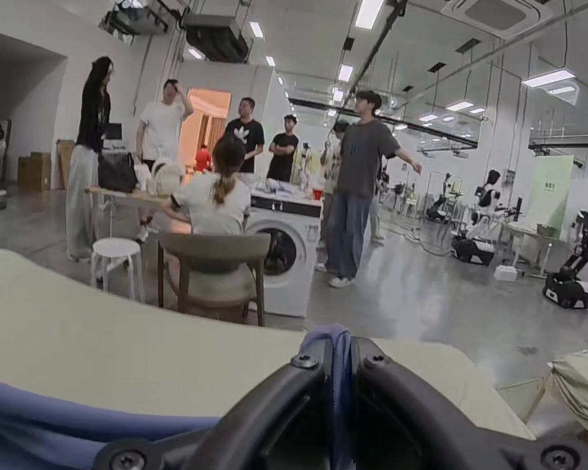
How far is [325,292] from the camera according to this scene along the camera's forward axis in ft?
8.721

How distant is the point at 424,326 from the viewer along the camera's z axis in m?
2.177

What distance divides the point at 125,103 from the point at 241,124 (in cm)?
431.9

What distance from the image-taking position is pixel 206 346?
2.682 ft

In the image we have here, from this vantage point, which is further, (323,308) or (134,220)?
(134,220)

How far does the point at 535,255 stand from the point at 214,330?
19.092ft

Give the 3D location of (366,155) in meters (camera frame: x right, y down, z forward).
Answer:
(0.638, -0.712, 2.532)

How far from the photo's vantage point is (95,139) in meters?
2.152

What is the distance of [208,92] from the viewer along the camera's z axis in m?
6.648

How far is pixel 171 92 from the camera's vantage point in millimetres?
2900

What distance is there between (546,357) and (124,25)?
27.350 ft

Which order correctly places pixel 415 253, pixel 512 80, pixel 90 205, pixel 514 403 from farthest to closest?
pixel 512 80
pixel 415 253
pixel 90 205
pixel 514 403

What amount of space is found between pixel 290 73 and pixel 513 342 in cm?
884.6

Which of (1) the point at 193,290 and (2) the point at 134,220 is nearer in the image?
(1) the point at 193,290

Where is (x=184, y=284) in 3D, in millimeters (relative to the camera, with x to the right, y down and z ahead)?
(-513, 231, 1322)

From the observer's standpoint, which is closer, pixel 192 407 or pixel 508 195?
pixel 192 407

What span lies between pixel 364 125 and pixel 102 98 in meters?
2.399

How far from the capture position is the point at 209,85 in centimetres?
637.4

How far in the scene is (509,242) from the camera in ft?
16.981

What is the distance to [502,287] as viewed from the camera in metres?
3.229

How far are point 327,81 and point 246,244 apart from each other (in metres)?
8.168

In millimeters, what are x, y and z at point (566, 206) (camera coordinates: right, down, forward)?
(4308, -391, 3336)

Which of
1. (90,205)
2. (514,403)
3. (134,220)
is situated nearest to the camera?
(514,403)
